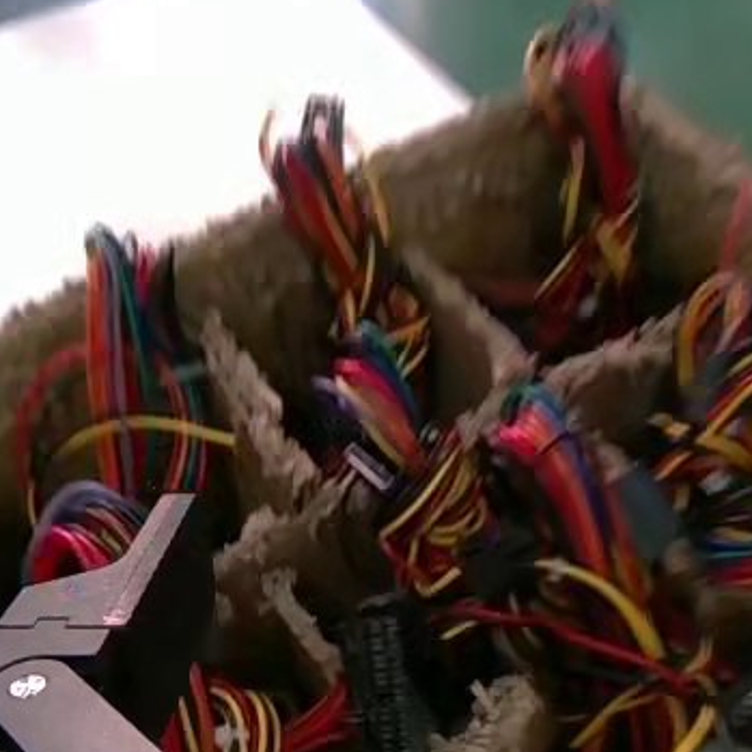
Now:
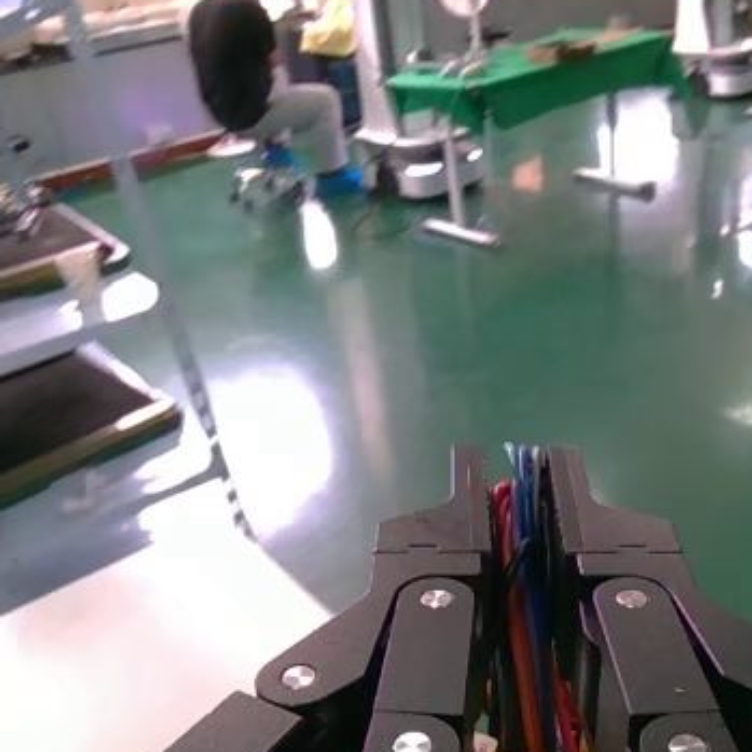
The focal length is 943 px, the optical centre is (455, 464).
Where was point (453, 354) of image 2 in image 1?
out of view
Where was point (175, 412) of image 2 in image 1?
out of view
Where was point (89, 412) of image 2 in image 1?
out of view
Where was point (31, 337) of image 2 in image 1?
out of view
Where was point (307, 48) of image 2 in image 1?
out of view
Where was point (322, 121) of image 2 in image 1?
out of view
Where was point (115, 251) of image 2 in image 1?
out of view
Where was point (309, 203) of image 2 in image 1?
out of view
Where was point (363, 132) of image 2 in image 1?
out of view
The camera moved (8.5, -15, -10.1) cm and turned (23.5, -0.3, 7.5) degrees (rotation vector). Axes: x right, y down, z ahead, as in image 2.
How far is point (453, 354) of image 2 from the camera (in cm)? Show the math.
Match in image 1: out of view, so can't triangulate
Depth by eye ≈ 308.5 cm
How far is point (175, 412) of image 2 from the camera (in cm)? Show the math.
Match in image 1: out of view, so can't triangulate
Depth by eye ≈ 196.2 cm
